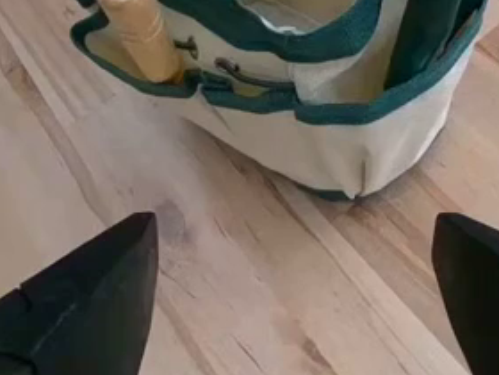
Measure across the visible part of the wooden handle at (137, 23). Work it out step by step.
Real span ≈ 1.9 cm
Edges: (113, 33), (161, 14)
Apparent span = √((161 - 113)² + (33 - 14)²) = 52 px
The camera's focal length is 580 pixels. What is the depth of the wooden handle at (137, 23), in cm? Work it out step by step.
Distance from the camera = focal length · real span / apparent span = 580 · 1.9 / 52 = 21.2 cm
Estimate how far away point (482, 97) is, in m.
0.32
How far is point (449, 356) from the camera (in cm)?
25.4
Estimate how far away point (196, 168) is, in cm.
34.1
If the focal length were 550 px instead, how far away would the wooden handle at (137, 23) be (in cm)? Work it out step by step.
Distance from the camera = focal length · real span / apparent span = 550 · 1.9 / 52 = 20.1 cm
